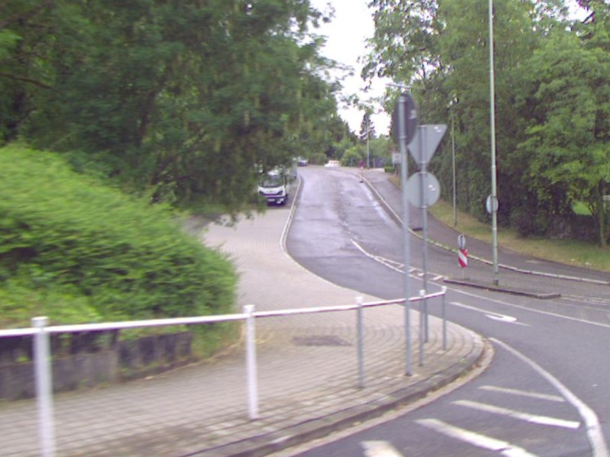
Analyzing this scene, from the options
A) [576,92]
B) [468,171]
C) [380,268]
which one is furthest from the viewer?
[468,171]

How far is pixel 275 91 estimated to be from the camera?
12.6 m

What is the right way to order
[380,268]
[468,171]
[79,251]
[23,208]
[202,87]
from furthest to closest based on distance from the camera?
[468,171]
[380,268]
[202,87]
[79,251]
[23,208]

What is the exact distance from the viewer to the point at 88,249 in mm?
9105

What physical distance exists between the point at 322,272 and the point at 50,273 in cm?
2135

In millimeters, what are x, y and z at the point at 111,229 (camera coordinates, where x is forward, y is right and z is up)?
(9490, -2261, -17)

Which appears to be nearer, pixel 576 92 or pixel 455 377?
pixel 455 377

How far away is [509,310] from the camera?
2014cm

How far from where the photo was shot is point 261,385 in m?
8.54

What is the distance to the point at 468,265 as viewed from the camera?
33.6 metres

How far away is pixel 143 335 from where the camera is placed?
30.3ft

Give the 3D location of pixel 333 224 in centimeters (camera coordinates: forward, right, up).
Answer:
(4834, 171, 20)

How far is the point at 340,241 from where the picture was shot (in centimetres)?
4088

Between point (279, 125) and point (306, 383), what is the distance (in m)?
6.24

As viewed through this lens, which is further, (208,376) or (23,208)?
(208,376)

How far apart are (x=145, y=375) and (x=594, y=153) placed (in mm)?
29656

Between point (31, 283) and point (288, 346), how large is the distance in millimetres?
4693

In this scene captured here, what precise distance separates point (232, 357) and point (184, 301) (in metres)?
0.99

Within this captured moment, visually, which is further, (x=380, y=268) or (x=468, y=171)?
(x=468, y=171)

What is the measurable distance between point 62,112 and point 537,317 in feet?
37.1

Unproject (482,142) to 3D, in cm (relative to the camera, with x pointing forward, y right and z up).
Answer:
(3997, 869, 405)

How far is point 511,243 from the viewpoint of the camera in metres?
38.8

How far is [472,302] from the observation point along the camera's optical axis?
21.8 meters
